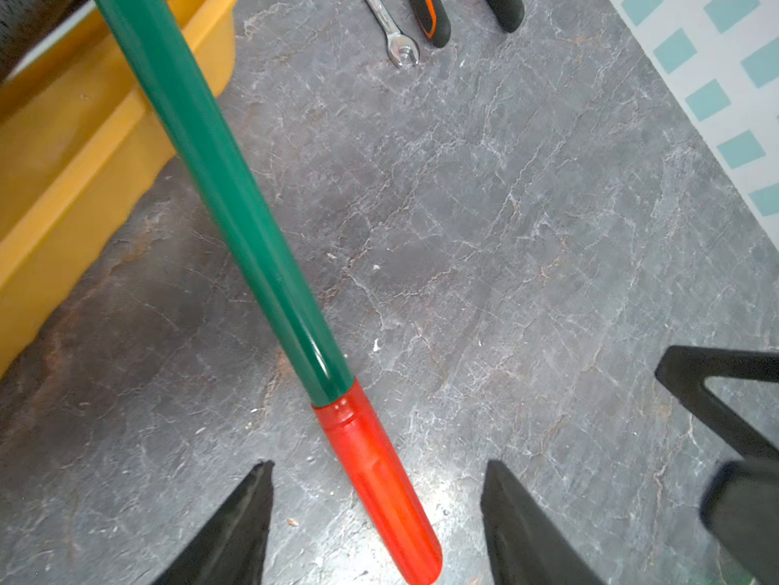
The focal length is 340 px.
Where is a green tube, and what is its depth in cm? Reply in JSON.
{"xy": [142, 23], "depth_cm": 11.9}
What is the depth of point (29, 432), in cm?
16.4
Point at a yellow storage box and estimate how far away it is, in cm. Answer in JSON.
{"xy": [70, 191], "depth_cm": 12.1}
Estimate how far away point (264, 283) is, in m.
0.141
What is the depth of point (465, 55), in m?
0.275
